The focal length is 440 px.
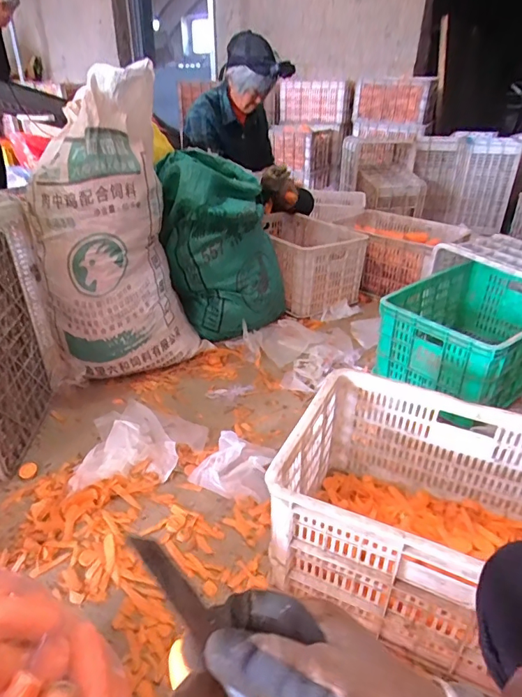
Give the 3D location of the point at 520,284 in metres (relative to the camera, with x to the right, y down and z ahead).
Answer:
(0.839, -0.207, 1.433)

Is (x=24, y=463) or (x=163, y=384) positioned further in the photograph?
(x=163, y=384)

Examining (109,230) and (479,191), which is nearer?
(109,230)

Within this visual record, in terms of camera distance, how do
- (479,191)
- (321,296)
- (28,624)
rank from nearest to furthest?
(28,624)
(321,296)
(479,191)

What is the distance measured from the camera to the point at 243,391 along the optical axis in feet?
4.185

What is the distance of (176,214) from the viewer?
130.5 centimetres

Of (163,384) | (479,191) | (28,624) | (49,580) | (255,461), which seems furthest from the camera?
(479,191)

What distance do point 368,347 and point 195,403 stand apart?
0.615m

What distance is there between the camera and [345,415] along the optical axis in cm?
93.3

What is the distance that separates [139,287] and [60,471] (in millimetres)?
514

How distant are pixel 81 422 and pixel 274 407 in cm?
51.1

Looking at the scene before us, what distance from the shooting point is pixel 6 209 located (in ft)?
3.870

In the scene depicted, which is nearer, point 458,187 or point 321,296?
point 321,296

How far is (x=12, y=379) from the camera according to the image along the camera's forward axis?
40.21 inches

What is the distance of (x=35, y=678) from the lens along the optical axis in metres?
0.495

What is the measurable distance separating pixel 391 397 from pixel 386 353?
0.406 m

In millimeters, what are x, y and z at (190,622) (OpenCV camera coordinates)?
(-38, 149, 241)

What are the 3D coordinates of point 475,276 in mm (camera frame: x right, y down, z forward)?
(692, -233, 1427)

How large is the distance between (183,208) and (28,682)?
1.105m

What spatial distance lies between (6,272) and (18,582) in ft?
2.316

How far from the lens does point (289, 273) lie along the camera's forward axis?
65.28 inches

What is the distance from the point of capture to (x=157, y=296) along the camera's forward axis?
50.75 inches

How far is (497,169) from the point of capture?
2.409 metres
